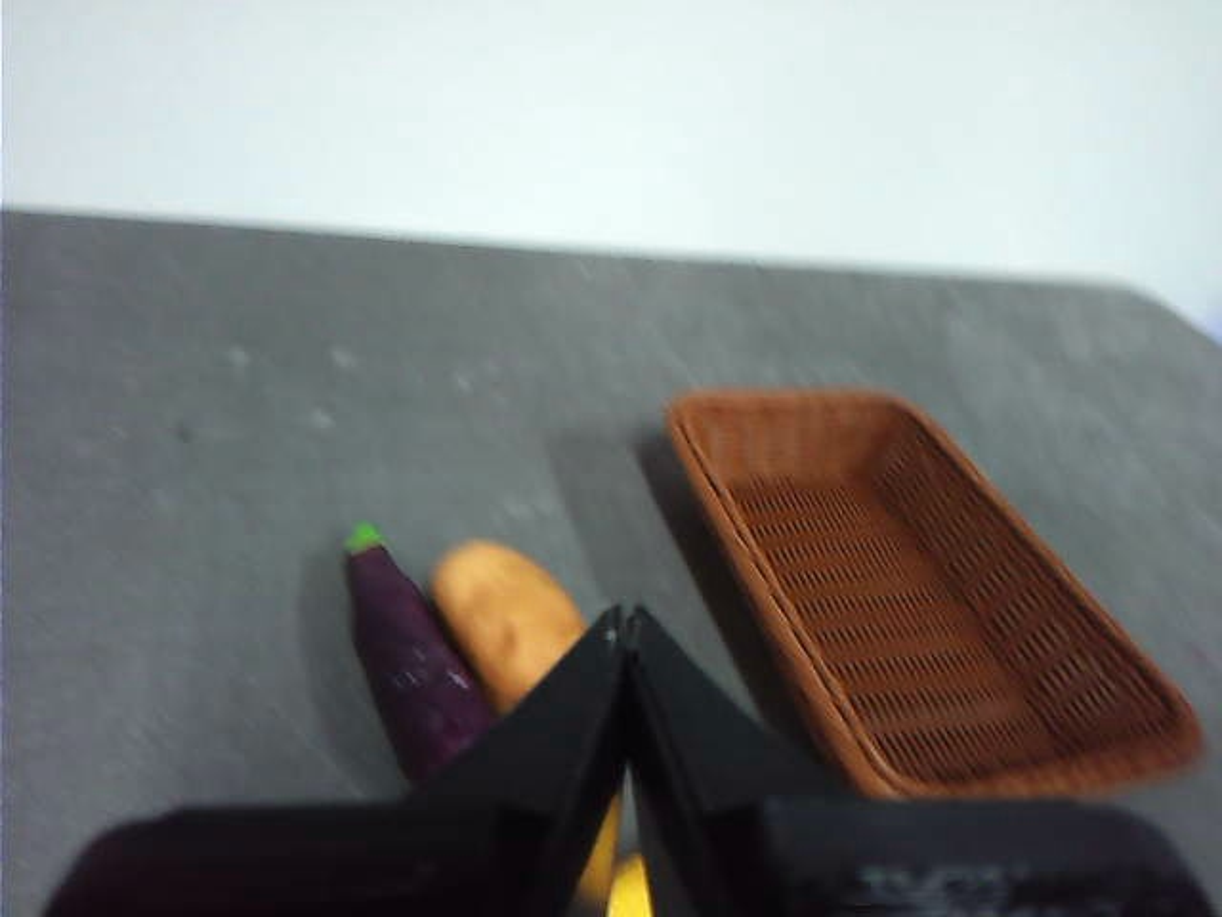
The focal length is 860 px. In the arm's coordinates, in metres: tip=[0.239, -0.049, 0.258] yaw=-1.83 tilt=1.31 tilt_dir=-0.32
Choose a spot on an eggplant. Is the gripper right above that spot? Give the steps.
Eggplant: pixel (434, 711)
Spot straight below the gripper: below the picture
Offset right in the picture: about -0.035 m
Offset up in the picture: about 0.139 m
Picture right, in the arm's axes = (cos(yaw), sin(yaw)) = (cos(-1.83), sin(-1.83)) = (-0.256, -0.967)
Picture up, in the arm's axes = (-sin(yaw), cos(yaw)) = (0.967, -0.256)
Move = offset right * picture right + offset up * picture up = -0.035 * (-0.256, -0.967) + 0.139 * (0.967, -0.256) = (0.143, -0.002) m
New position = tip + move = (0.239, -0.049) + (0.143, -0.002) = (0.382, -0.051) m
Length of the move = sqrt(0.143^2 + (-0.002)^2) = 0.143 m
Lined up (within 0.02 m)? 0.143 >= 0.02, so no
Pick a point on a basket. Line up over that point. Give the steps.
Basket: pixel (951, 667)
Spot straight below the gripper: below the picture
Offset right in the picture: about 0.240 m
Offset up in the picture: about 0.235 m
Picture right, in the arm's axes = (cos(yaw), sin(yaw)) = (cos(-1.83), sin(-1.83)) = (-0.256, -0.967)
Picture up, in the arm's axes = (-sin(yaw), cos(yaw)) = (0.967, -0.256)
Move = offset right * picture right + offset up * picture up = 0.240 * (-0.256, -0.967) + 0.235 * (0.967, -0.256) = (0.166, -0.292) m
New position = tip + move = (0.239, -0.049) + (0.166, -0.292) = (0.405, -0.341) m
Length of the move = sqrt(0.166^2 + (-0.292)^2) = 0.336 m
Lined up before the move (within 0.02 m)? 0.336 >= 0.02, so no
